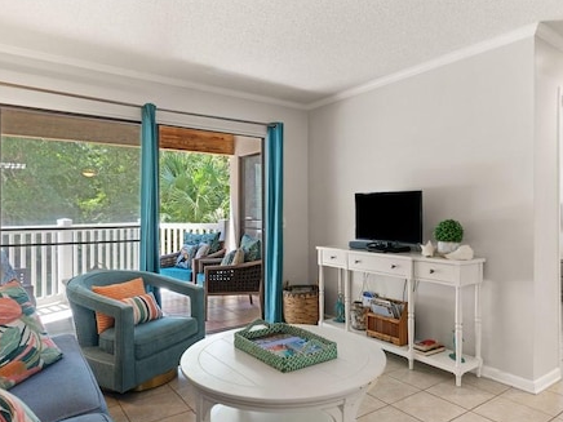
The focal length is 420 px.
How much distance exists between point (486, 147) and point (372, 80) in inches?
54.4

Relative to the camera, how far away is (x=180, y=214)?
7987 millimetres

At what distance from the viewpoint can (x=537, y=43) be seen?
2838 millimetres

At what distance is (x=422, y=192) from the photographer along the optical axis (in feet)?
11.8

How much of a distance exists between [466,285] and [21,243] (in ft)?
11.7

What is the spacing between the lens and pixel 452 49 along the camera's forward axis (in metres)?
3.22

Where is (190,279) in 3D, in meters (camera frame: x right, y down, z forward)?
(-1.22, 0.93, 5.77)

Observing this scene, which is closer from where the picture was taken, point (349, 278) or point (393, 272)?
point (393, 272)

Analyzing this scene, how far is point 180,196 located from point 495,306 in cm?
611

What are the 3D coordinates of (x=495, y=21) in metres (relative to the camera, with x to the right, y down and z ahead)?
(1.42, -1.26, 2.71)

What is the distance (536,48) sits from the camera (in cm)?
282

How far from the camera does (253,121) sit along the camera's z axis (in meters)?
4.64

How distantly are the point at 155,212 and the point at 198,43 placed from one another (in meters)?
1.54

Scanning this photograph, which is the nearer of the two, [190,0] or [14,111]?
[190,0]

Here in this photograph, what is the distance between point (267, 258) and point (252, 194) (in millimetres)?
1647

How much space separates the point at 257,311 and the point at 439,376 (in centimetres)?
258

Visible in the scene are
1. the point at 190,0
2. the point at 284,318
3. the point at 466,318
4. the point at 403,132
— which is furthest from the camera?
the point at 284,318

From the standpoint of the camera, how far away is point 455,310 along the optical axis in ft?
10.5

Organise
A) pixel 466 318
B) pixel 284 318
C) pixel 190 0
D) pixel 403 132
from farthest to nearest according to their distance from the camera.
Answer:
pixel 284 318 > pixel 403 132 > pixel 466 318 > pixel 190 0

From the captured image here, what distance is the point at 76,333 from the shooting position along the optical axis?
3.02 metres

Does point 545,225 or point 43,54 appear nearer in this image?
point 545,225

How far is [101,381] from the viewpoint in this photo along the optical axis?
111 inches

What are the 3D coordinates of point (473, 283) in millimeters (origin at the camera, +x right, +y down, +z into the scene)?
(1420, 535, 3014)
